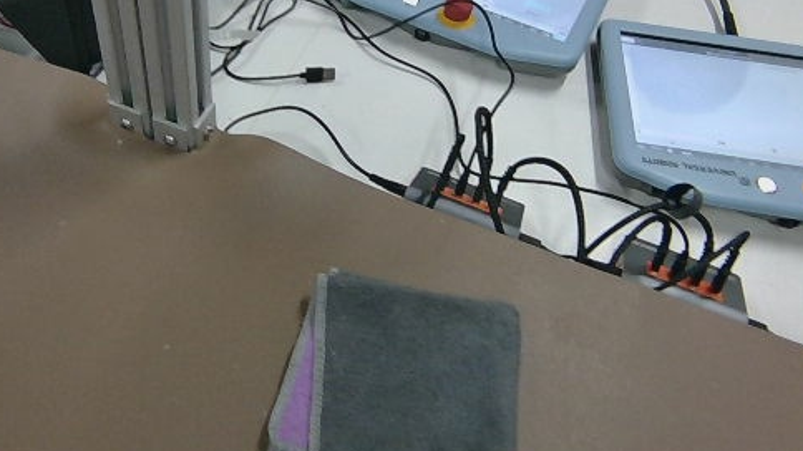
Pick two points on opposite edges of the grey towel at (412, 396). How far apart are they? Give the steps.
True size ≈ 11.0 cm
Endpoints: (313, 396), (517, 398)
Apparent size = √((517 − 313)² + (398 − 396)²) = 204 px
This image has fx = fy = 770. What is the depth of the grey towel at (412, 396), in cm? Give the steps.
Distance = focal length × true size ÷ apparent size = 770 × 11.0 ÷ 204 = 41.5 cm
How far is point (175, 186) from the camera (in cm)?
50.2
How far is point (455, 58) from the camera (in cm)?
76.5
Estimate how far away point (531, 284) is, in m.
0.478
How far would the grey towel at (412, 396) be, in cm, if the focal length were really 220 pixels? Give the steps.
Distance = focal length × true size ÷ apparent size = 220 × 11.0 ÷ 204 = 11.9 cm
